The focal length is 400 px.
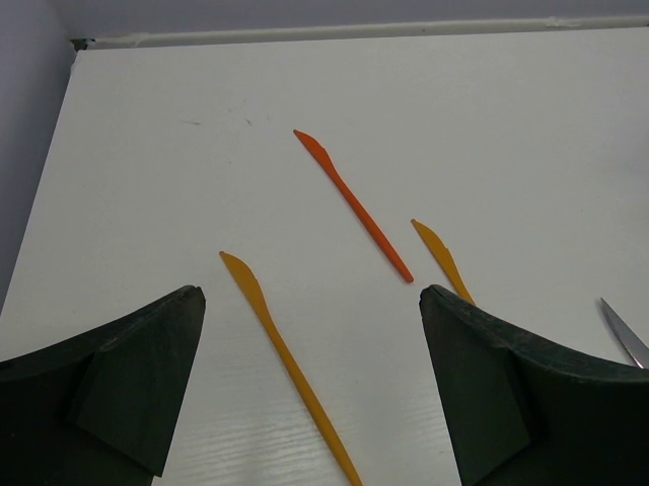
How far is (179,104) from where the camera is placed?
39.5 cm

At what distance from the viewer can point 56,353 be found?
0.276ft

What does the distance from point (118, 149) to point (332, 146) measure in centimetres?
19.6

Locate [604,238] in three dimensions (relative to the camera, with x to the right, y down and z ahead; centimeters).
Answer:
(23.5, -0.9, 33.2)

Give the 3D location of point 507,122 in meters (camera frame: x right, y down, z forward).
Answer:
(0.186, -0.131, 0.406)

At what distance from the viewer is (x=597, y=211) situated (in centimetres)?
34.8

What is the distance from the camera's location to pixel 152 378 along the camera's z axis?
107mm

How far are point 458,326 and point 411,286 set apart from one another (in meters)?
0.193

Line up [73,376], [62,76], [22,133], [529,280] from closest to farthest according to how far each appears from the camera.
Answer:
1. [73,376]
2. [529,280]
3. [22,133]
4. [62,76]

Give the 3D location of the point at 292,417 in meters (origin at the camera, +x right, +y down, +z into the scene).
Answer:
(-0.022, 0.106, 0.247)

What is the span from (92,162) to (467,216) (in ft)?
1.091

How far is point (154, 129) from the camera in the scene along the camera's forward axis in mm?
376

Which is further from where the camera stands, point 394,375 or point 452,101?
point 452,101

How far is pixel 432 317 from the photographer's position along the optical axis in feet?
0.448

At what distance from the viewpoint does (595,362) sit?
0.075 metres

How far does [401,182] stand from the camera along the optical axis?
354 mm

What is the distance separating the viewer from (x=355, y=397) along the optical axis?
0.838 ft

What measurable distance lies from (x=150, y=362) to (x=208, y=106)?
1.129 ft

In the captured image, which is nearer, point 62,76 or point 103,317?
point 103,317

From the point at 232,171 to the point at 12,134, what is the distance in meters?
0.199

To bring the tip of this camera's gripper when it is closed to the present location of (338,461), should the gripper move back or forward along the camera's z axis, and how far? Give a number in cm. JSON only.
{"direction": "forward", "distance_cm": 8.5}

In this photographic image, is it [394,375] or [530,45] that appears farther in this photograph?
[530,45]

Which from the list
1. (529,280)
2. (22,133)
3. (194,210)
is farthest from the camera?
(22,133)

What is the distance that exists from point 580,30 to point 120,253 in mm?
597

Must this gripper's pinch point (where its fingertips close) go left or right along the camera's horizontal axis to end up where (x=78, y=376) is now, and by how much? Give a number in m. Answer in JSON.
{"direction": "left", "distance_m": 0.042}

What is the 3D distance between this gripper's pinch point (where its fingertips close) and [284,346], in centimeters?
13.3

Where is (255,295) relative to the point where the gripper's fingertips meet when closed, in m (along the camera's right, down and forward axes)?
(-0.047, 0.018, 0.140)
